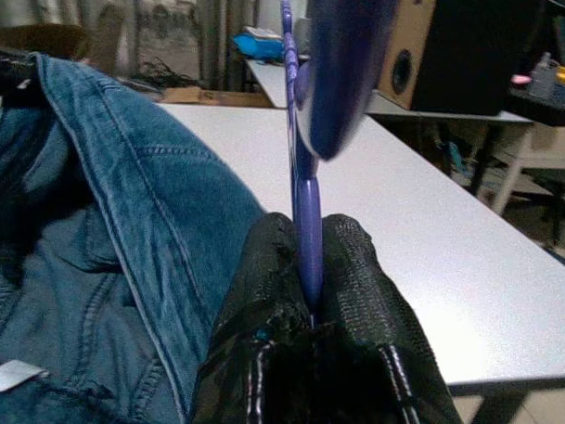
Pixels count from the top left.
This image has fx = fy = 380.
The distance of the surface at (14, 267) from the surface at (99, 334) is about 97 millimetres.
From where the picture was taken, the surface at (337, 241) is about 78 millimetres away.
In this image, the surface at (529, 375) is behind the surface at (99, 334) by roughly 36 millimetres.
